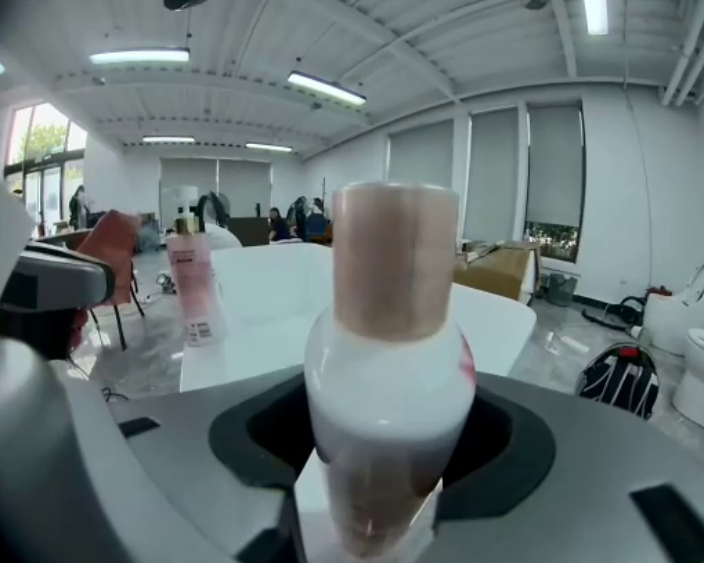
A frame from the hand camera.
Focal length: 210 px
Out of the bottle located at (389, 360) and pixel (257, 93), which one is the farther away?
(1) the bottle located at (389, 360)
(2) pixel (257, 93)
2
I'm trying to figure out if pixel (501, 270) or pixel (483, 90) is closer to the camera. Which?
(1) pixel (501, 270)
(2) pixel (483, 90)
1
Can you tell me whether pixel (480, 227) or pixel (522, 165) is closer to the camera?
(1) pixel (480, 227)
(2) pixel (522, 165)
2
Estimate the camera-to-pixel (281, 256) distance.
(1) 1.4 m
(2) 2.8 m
1
